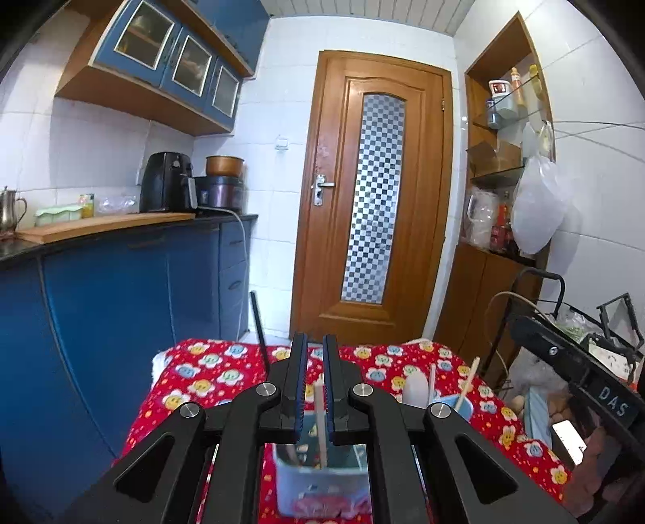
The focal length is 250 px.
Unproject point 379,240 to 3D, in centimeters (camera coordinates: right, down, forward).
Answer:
(35.4, -20.8, 139.1)

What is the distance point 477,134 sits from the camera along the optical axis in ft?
3.328

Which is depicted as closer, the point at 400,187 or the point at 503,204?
the point at 503,204

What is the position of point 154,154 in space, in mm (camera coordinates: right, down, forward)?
(-729, -545, 843)

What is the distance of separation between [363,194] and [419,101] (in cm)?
71.7

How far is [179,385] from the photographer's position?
0.304 m

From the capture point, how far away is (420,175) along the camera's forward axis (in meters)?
1.262

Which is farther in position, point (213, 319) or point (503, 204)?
point (213, 319)

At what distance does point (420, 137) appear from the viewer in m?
1.201

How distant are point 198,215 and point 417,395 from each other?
39.50 inches

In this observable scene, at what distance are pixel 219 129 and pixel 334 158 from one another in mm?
727

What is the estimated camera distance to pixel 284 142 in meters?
1.316

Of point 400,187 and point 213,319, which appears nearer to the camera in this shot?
point 213,319

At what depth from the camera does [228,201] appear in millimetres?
1223

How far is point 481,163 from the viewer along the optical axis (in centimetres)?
96.8

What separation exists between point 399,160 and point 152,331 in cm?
144.2

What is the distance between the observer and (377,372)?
41.1 cm
